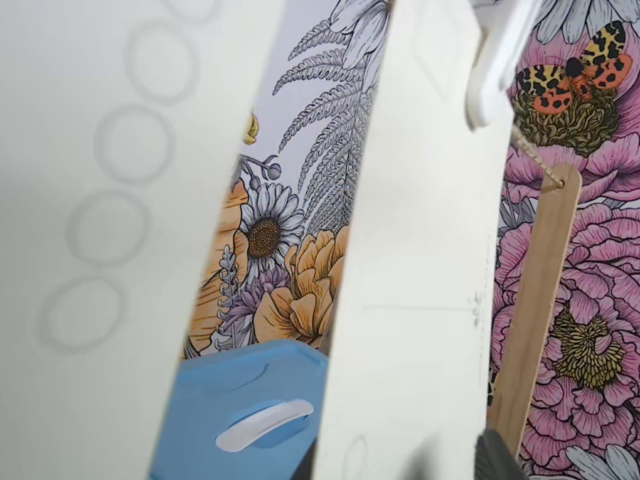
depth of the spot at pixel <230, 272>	56.2 centimetres
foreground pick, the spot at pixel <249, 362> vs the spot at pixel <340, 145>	the spot at pixel <249, 362>
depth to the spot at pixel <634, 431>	48.6 centimetres
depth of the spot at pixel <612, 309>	50.8 centimetres
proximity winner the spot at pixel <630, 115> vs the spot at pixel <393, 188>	the spot at pixel <393, 188>
